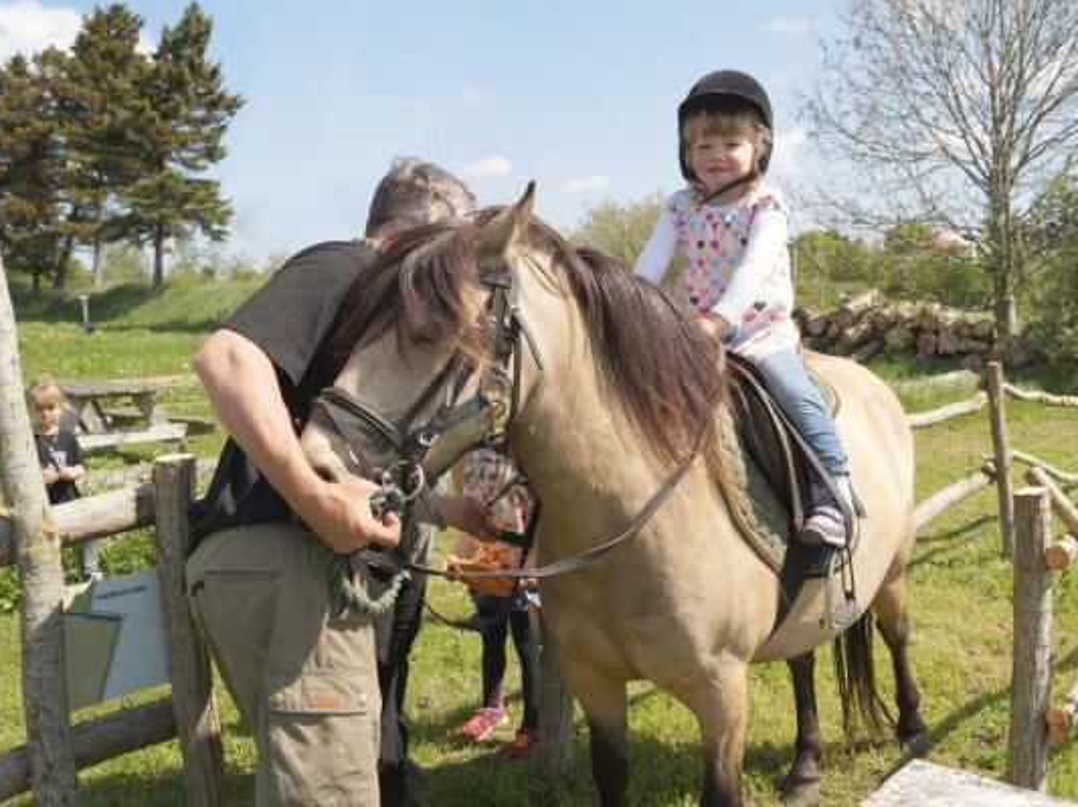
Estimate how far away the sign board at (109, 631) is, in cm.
257.0
